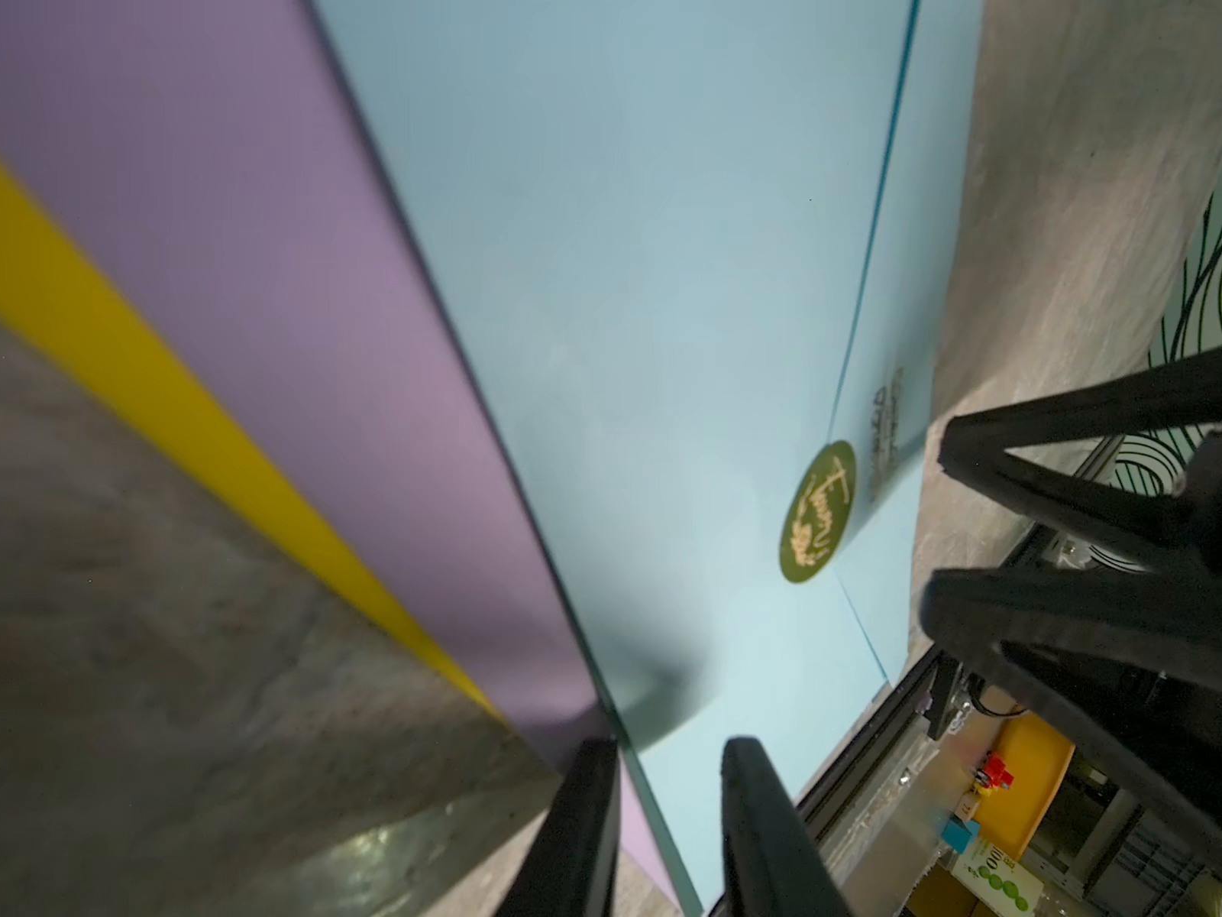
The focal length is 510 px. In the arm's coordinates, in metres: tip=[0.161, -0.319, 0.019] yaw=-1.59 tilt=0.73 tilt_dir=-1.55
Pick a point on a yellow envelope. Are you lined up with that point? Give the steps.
Yellow envelope: pixel (143, 341)
Spot straight below the gripper: (631, 716)
Gap right in the image ~ -0.046 m
Gap up in the image ~ 0.077 m
Image right, in the arm's axes = (cos(yaw), sin(yaw)) = (cos(-1.59), sin(-1.59)) = (-0.019, -1.000)
Image up, in the arm's axes = (-sin(yaw), cos(yaw)) = (1.000, -0.019)
Move = gap right * image right + gap up * image up = -0.046 * (-0.019, -1.000) + 0.077 * (1.000, -0.019) = (0.078, 0.045) m
New position = tip + move = (0.161, -0.319) + (0.078, 0.045) = (0.239, -0.274) m
Length of the move = sqrt(0.078**2 + 0.045**2) = 0.090 m
Lined up (within 0.02 m)? 0.090 >= 0.02, so no
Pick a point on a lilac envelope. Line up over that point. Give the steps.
Lilac envelope: pixel (304, 277)
Spot straight below the gripper: (631, 716)
Gap right in the image ~ -0.035 m
Gap up in the image ~ 0.081 m
Image right, in the arm's axes = (cos(yaw), sin(yaw)) = (cos(-1.59), sin(-1.59)) = (-0.019, -1.000)
Image up, in the arm's axes = (-sin(yaw), cos(yaw)) = (1.000, -0.019)
Move = gap right * image right + gap up * image up = -0.035 * (-0.019, -1.000) + 0.081 * (1.000, -0.019) = (0.082, 0.033) m
New position = tip + move = (0.161, -0.319) + (0.082, 0.033) = (0.243, -0.286) m
Length of the move = sqrt(0.082**2 + 0.033**2) = 0.088 m
Already lined up (within 0.02 m)? 0.088 >= 0.02, so no
